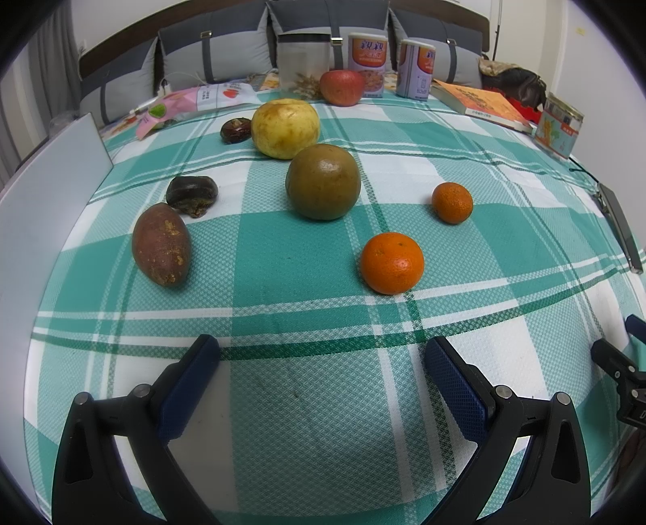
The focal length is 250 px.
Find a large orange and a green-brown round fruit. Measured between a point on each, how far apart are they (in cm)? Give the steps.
Large orange: pixel (391, 257), depth ≈ 11.4 cm
Green-brown round fruit: pixel (324, 179), depth ≈ 13.3 cm
Gap in the image plane ≈ 5.4 cm
Depth gap = 13.3 - 11.4 = 1.9 cm
Distance = √(gap in the image plane² + depth gap²) = √(5.4² + 1.9²) = 5.7 cm
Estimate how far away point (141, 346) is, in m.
0.108
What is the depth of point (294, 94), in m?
0.335
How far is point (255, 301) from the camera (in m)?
0.126
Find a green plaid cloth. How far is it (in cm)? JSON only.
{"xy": [321, 418], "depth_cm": 9.1}
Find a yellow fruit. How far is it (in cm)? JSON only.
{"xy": [286, 126], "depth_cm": 17.6}
